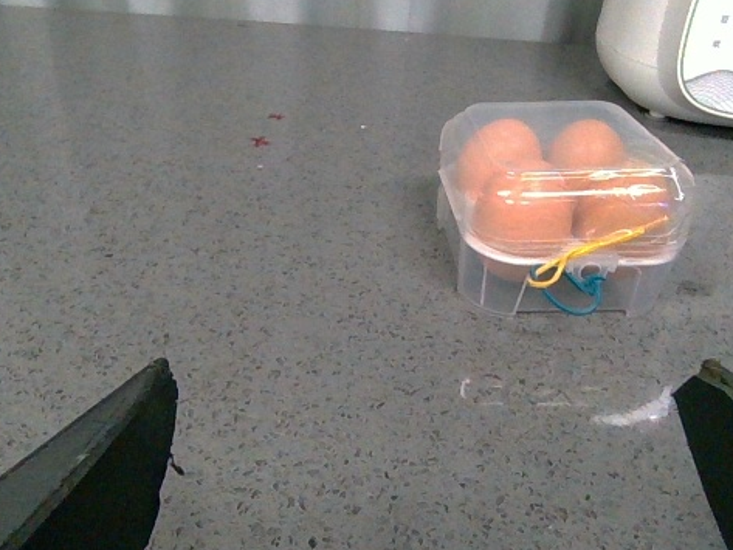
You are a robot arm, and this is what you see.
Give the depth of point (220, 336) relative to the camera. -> It's 25.4 centimeters away.
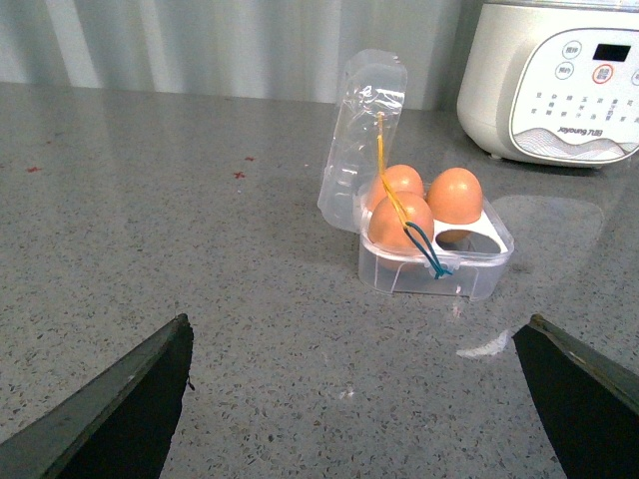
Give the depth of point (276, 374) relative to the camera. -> It's 20.7 centimeters away.
